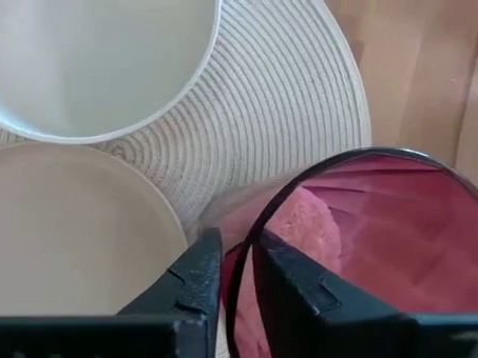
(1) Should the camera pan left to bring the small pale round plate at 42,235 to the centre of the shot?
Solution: Yes
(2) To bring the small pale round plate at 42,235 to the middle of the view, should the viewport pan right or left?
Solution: Left
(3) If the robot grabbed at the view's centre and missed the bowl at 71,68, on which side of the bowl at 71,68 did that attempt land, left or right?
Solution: Right
